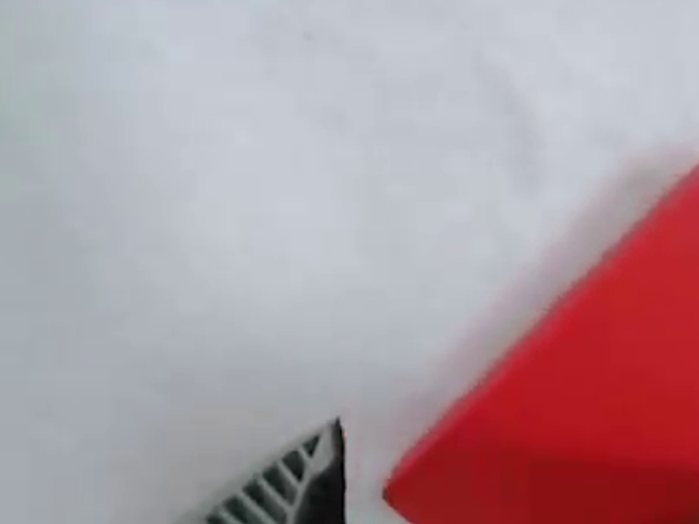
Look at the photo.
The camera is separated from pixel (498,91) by 10.6 cm.
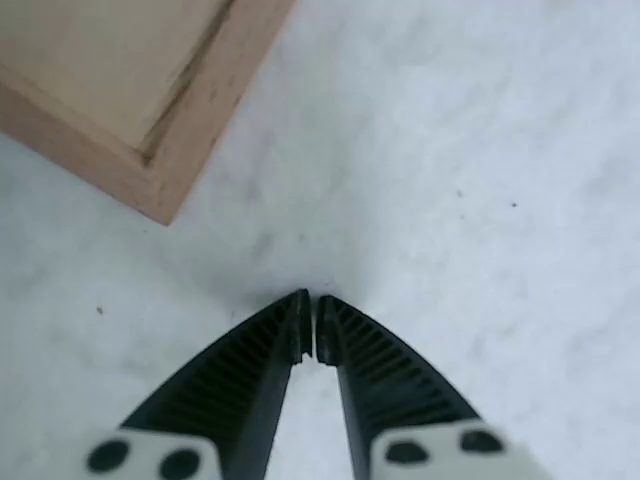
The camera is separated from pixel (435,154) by 10.4 cm.
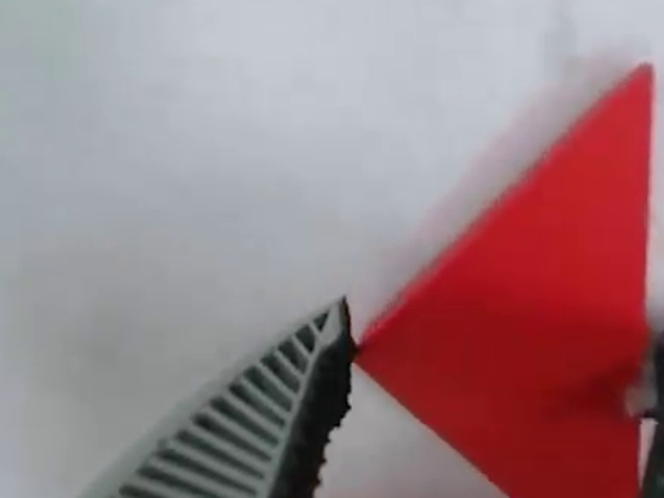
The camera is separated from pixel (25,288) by 14.5 cm.
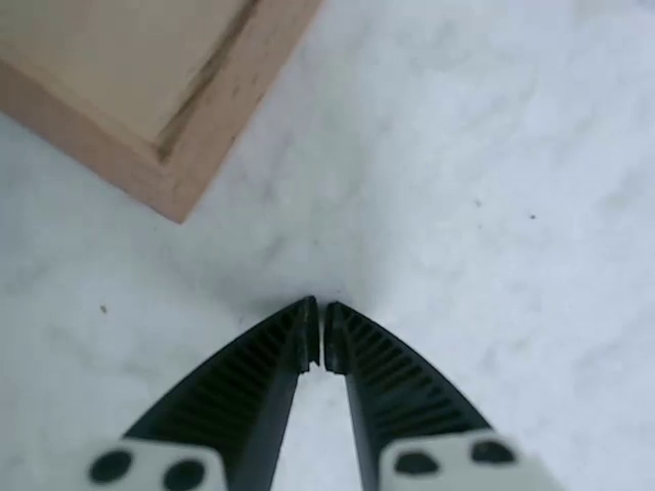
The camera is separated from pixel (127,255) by 11.2 cm.
